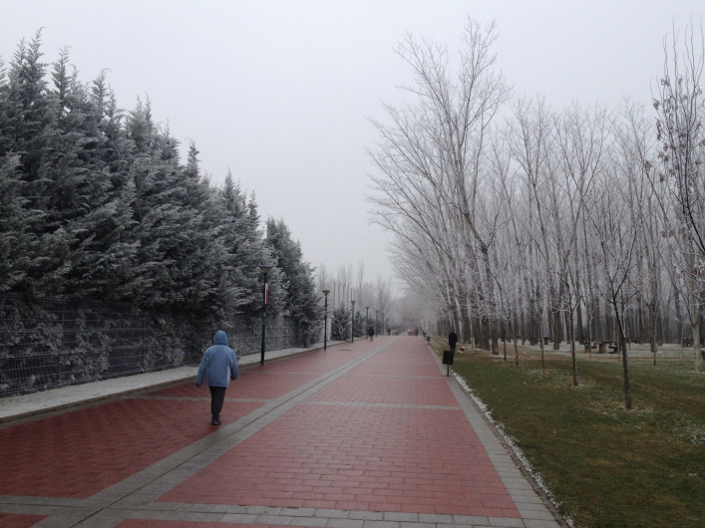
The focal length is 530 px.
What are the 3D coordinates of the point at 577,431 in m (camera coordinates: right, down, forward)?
(3.32, 2.48, 7.63)

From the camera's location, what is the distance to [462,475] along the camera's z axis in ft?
18.4

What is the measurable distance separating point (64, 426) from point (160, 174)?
34.5 feet

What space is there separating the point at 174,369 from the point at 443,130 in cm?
1659

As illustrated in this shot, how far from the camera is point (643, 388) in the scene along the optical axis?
41.8ft

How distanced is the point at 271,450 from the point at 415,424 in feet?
9.11

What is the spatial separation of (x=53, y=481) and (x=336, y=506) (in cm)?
286

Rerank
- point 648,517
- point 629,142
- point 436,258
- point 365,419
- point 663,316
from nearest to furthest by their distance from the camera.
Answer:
point 648,517, point 365,419, point 629,142, point 436,258, point 663,316

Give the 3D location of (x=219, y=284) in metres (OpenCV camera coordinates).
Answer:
(-4.75, 0.74, 19.05)

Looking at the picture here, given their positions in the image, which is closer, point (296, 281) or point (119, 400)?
point (119, 400)

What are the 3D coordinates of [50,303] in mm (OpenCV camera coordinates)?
(-6793, 893, 12055)

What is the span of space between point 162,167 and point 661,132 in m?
13.7

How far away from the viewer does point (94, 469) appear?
564 cm

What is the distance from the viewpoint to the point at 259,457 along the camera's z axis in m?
6.18

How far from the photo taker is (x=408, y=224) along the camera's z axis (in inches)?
1350

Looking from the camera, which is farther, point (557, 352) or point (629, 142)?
point (557, 352)

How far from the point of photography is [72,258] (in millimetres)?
12525

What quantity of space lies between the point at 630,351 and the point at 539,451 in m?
29.8

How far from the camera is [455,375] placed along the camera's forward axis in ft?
55.0

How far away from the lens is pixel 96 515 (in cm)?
431

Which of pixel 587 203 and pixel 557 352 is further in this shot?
pixel 557 352

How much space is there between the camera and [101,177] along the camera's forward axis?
13829 millimetres

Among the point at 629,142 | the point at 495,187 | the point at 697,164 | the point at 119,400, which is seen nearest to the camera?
the point at 697,164
